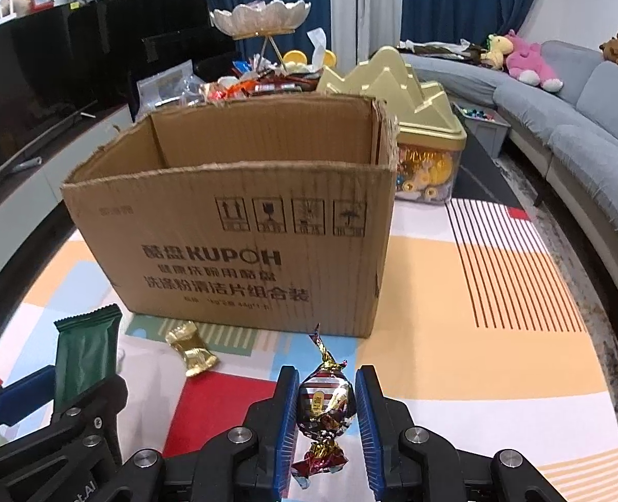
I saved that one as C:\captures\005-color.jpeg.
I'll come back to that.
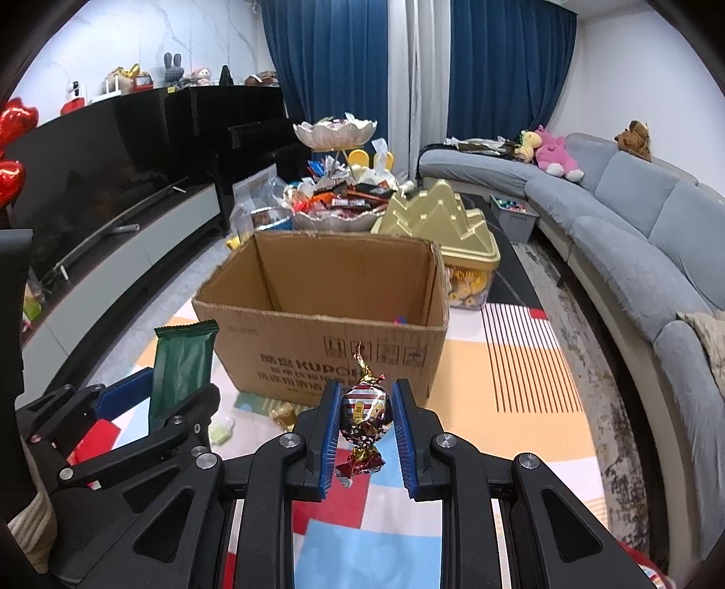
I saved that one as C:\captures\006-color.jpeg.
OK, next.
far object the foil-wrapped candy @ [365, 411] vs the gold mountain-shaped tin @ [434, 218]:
the gold mountain-shaped tin
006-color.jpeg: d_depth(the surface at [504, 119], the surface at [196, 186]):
18.6 inches
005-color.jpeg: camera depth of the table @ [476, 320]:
9.9 inches
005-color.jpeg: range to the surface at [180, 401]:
8.3 inches
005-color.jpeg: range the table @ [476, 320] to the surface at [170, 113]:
14.0 inches
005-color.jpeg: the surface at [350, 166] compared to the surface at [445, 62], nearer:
the surface at [350, 166]
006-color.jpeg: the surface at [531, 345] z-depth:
15.1 inches
